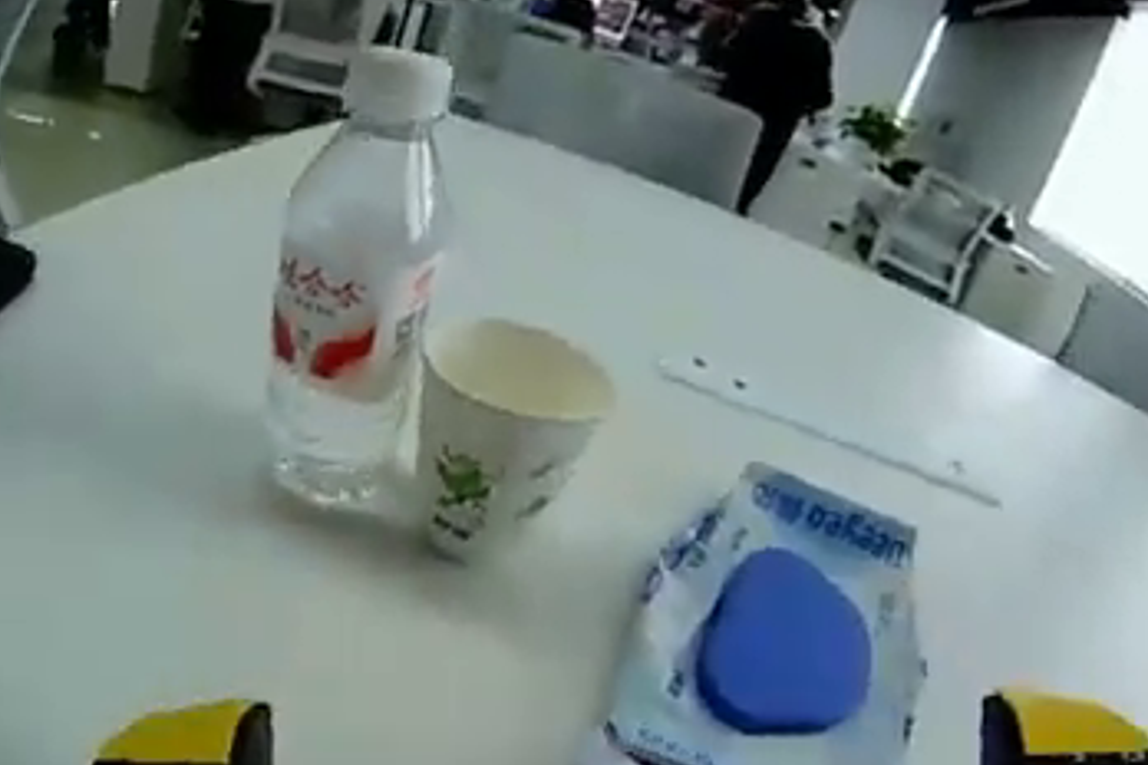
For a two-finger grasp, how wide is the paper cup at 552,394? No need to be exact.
0.06 metres

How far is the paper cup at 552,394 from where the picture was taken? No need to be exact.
0.26 metres

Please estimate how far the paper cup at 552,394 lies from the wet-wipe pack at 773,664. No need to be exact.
0.14 metres

